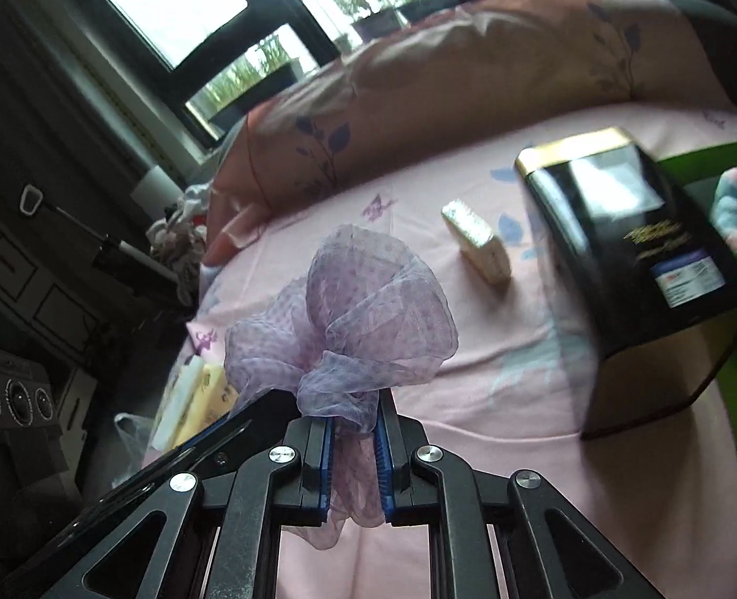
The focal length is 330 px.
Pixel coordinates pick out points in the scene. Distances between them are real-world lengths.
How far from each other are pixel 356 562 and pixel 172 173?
1488 millimetres

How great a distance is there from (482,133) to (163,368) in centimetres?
159.4

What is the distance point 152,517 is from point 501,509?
0.083m

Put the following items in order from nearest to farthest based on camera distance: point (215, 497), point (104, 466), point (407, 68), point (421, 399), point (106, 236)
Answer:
point (215, 497)
point (421, 399)
point (407, 68)
point (106, 236)
point (104, 466)

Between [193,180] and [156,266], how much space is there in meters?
0.405

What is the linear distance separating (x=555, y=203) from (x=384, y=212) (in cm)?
31.7

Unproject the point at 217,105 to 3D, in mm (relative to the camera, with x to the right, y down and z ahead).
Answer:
(-638, -847, 1116)

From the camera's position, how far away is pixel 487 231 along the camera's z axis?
252 millimetres

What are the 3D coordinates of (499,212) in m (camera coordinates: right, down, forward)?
(0.144, -0.096, 0.330)

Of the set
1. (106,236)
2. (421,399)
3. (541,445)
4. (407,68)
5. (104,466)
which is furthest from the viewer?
(104,466)

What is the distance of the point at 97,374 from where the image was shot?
154.3 centimetres

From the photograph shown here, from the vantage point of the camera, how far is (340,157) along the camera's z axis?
563mm

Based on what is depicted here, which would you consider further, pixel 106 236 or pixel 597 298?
pixel 106 236

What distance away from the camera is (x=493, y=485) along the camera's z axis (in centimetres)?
7.0

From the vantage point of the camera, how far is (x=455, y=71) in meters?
0.418

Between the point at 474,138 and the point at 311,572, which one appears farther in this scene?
the point at 474,138

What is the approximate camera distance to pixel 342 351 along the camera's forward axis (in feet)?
0.342

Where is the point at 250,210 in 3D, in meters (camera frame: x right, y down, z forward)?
(-0.237, -0.181, 0.614)

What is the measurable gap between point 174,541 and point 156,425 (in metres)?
0.477

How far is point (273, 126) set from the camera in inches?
21.93

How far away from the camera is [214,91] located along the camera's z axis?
1.063 metres

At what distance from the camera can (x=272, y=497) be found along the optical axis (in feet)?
0.206

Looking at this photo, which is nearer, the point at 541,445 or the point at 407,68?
the point at 541,445
